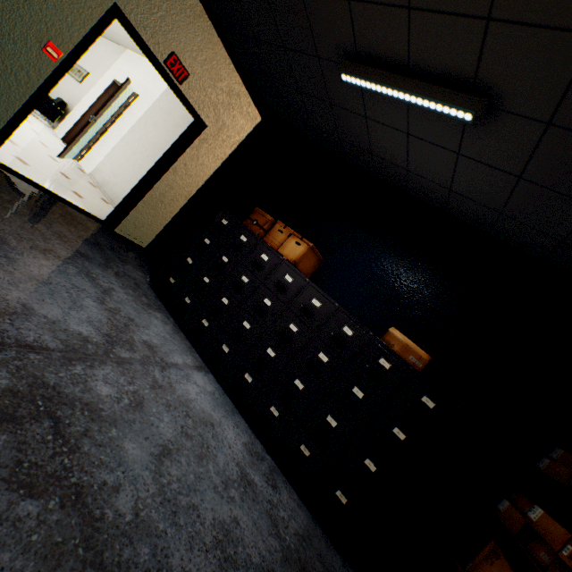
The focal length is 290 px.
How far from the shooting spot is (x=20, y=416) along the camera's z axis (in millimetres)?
1196

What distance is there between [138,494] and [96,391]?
605 mm

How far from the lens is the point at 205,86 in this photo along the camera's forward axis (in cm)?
398

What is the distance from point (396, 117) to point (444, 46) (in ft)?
2.58

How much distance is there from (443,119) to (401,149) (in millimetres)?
652

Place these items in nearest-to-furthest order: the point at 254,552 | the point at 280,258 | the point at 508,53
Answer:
the point at 254,552, the point at 508,53, the point at 280,258

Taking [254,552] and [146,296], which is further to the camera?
[146,296]

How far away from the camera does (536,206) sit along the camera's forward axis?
2279 millimetres

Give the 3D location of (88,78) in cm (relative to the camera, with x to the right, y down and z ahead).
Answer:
(-566, -594, 817)

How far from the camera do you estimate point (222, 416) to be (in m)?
2.34

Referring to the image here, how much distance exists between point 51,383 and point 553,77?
10.1 feet

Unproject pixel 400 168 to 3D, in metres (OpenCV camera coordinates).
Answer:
(1.27, -1.30, 3.16)

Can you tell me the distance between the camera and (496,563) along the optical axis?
1.71 m

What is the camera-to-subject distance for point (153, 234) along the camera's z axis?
4820 mm

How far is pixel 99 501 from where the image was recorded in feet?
3.79

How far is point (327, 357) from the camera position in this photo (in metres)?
2.48

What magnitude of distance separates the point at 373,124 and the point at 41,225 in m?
3.40

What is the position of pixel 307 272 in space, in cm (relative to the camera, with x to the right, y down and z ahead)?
(23, -15, 319)

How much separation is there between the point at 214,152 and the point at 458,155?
142 inches

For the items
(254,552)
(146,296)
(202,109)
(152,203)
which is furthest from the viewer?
(152,203)

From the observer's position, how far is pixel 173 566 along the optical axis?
1.16 m

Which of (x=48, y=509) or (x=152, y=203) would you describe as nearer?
(x=48, y=509)
